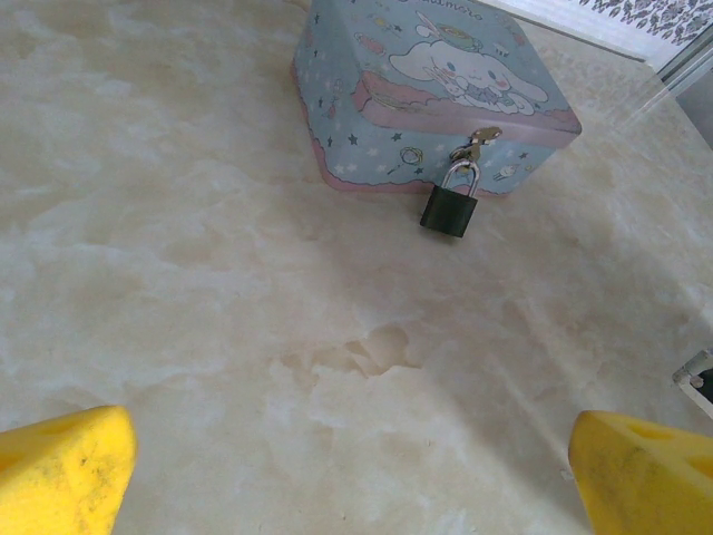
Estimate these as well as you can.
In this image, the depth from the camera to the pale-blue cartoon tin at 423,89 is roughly 247 mm.
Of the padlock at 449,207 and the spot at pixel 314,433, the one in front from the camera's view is the spot at pixel 314,433.
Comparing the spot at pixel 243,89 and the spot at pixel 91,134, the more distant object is the spot at pixel 243,89.
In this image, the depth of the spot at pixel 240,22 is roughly 332 mm.
